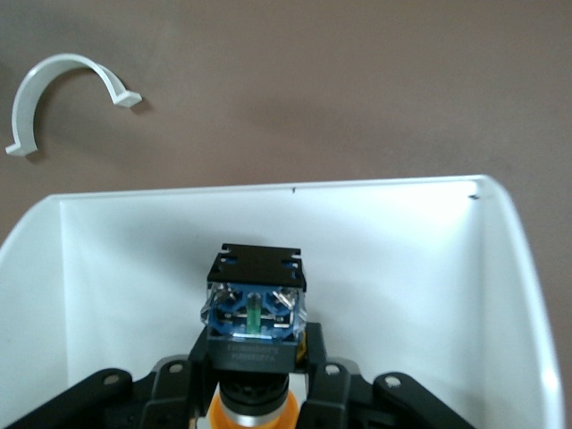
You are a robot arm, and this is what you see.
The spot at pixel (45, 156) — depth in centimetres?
Around 46.9 cm
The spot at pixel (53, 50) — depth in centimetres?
Around 46.0 cm
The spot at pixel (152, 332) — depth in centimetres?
Around 23.3 cm
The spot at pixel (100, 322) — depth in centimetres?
Around 23.8 cm
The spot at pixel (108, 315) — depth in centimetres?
Around 23.8 cm
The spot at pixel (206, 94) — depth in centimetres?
Around 41.9 cm
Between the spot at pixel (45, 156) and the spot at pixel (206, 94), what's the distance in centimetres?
Around 24.7 cm
